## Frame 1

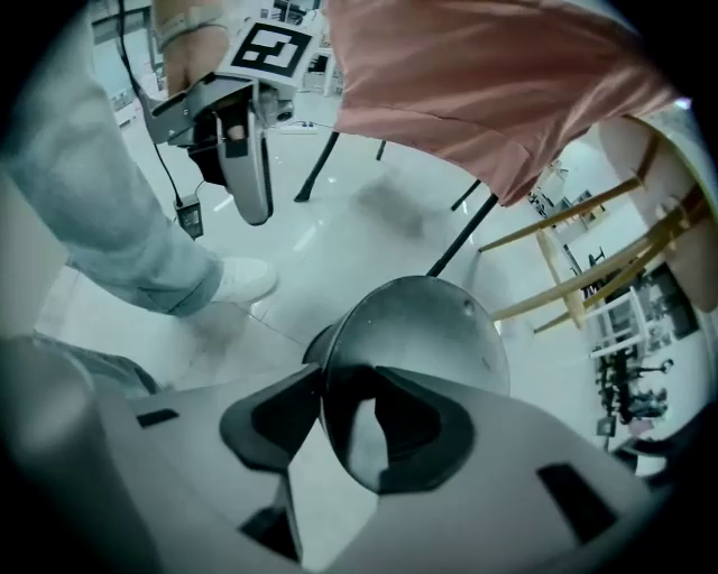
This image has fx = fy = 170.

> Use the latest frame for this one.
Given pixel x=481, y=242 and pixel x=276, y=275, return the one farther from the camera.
Pixel x=481, y=242
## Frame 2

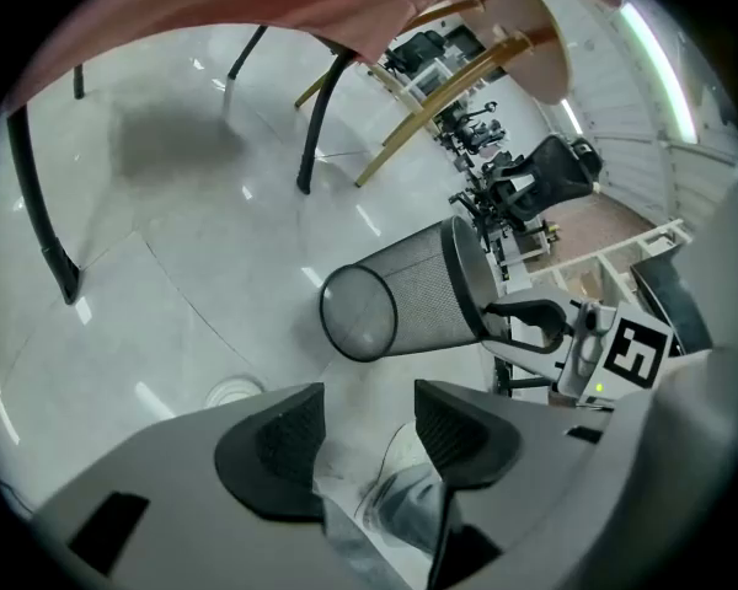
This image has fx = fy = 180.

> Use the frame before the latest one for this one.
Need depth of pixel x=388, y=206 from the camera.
~24.4 in
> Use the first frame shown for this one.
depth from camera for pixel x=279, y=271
~15.9 in
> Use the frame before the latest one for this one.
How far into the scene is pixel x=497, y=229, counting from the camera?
~33.3 in
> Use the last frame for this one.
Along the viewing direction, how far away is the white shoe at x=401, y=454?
~14.5 in
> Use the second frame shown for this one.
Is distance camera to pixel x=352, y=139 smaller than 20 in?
No
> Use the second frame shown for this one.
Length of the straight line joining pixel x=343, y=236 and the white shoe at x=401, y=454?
~22.5 in
